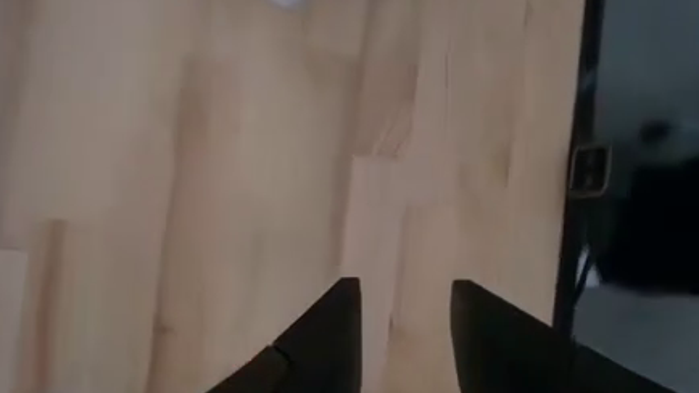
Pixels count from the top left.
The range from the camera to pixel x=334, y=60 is 42.5 cm.
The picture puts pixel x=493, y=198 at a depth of 44.8 cm.
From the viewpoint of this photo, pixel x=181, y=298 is 39.5 cm away.
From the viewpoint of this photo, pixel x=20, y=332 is 37.2 cm away.
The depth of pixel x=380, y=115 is 43.1 cm.
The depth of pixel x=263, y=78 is 41.3 cm.
